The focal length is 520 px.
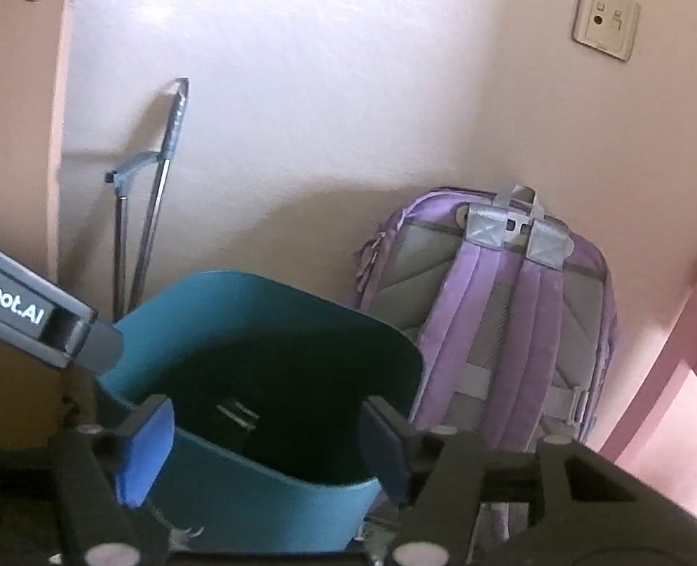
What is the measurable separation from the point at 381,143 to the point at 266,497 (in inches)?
19.42

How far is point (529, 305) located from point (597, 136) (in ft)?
0.803

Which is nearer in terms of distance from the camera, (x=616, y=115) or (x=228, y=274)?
(x=228, y=274)

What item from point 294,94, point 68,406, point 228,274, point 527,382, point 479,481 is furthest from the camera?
point 68,406

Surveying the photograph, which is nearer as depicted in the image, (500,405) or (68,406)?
(500,405)

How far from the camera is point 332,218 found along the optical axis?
711 millimetres

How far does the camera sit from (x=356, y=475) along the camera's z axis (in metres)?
0.480

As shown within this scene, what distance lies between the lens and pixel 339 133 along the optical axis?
0.663 metres

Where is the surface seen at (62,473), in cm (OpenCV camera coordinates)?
(-4.5, 3.1, 7.1)

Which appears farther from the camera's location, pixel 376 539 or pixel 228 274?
pixel 376 539

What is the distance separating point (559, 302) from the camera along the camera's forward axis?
569mm

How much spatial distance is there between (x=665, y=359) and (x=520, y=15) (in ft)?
1.651

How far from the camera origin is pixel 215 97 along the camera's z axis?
66.6cm

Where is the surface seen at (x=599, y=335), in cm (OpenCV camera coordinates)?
(30.8, 6.2, 58.1)

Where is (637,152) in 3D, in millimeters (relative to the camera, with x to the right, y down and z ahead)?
(389, -170, 600)

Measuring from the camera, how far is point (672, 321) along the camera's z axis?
67.3 cm

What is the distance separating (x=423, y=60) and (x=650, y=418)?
0.587 metres

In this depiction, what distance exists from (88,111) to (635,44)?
78.5 cm

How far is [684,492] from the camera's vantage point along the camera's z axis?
793 millimetres

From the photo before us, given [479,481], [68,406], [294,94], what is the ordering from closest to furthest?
1. [479,481]
2. [294,94]
3. [68,406]

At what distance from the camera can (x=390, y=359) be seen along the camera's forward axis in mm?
461

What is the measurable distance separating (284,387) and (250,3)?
19.07 inches

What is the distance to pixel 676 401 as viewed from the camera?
722 mm
